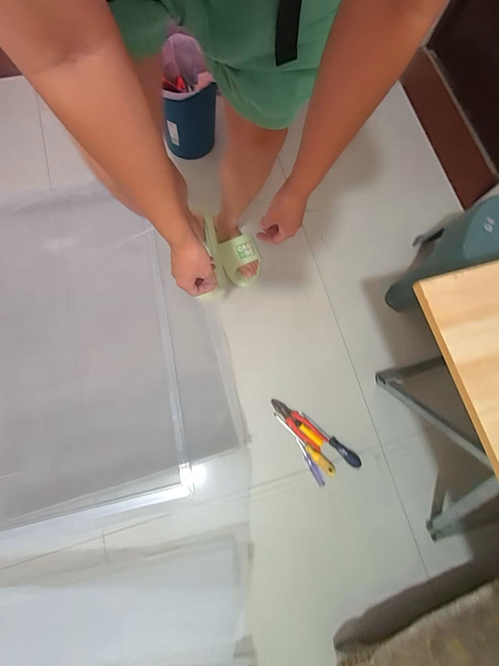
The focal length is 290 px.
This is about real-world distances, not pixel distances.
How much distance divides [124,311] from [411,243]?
102.0cm

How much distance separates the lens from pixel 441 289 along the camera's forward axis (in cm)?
41.5

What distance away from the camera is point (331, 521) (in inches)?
34.72

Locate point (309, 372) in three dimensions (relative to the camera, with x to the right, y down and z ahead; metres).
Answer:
(0.191, 0.127, 0.928)

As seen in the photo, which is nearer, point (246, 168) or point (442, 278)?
point (442, 278)

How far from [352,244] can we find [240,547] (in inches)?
39.18

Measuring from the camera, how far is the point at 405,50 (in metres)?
0.258

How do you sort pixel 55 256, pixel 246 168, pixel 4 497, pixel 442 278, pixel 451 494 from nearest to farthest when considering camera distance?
1. pixel 442 278
2. pixel 246 168
3. pixel 4 497
4. pixel 451 494
5. pixel 55 256

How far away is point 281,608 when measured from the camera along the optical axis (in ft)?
2.665

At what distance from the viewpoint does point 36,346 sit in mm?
906

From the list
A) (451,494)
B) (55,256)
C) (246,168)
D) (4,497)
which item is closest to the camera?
(246,168)

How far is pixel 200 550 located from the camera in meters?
0.785

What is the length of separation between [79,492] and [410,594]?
0.940 metres

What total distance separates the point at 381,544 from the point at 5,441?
109.9cm

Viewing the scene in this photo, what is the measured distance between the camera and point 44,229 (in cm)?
98.9

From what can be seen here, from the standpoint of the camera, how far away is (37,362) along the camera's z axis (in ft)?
2.952

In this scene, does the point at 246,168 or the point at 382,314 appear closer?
the point at 246,168

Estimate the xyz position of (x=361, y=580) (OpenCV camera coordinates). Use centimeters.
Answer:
(31.0, 68.6, 81.1)

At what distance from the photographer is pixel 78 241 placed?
996 mm

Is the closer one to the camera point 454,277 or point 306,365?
point 454,277

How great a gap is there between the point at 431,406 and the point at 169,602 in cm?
82.9

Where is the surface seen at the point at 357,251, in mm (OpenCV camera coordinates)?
(380, -287, 1026)

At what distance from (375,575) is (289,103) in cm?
113.1
